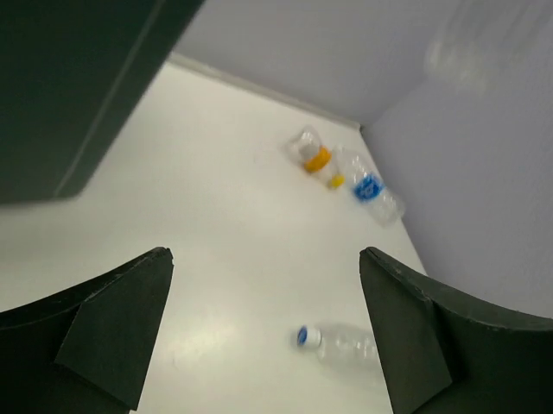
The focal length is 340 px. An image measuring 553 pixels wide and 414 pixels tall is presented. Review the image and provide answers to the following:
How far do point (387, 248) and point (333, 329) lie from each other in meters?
0.297

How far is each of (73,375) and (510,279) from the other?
88.3 centimetres

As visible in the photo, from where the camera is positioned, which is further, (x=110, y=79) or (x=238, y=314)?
(x=238, y=314)

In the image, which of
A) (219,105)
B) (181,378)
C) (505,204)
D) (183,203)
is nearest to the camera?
(181,378)

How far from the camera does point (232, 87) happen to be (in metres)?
0.711

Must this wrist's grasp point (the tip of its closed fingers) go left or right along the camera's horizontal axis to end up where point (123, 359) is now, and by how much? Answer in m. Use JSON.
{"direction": "left", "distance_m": 0.041}

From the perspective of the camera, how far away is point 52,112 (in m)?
0.239

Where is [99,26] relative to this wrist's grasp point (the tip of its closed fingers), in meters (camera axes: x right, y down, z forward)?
(-0.097, -0.123, 0.042)

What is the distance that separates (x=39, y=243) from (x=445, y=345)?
0.397 m

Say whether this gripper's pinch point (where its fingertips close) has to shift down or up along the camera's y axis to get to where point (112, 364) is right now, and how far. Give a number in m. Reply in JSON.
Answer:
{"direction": "down", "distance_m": 0.027}

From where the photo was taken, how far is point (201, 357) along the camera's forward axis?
393 mm

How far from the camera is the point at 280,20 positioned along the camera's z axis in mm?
650

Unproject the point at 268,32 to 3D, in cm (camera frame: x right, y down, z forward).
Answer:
(-2.1, -35.8, 66.8)

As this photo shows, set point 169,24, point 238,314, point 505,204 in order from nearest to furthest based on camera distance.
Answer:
point 169,24, point 238,314, point 505,204

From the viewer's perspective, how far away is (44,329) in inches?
2.65

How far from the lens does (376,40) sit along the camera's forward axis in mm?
762

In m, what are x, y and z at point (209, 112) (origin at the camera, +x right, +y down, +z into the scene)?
(-0.128, -0.183, 0.620)

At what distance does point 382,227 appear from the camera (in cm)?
80.3

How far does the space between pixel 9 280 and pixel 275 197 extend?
39.8 cm

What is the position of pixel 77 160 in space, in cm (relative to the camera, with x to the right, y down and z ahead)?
(-18.4, -4.7, 30.7)

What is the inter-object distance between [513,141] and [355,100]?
394mm

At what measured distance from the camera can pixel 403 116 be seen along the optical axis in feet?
3.181

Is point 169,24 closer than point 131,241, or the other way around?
point 169,24

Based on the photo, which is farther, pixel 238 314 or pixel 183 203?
pixel 183 203

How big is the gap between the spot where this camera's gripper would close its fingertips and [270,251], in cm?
39.6

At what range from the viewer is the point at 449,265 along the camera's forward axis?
2.777 feet

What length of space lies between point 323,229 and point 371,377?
0.879 feet
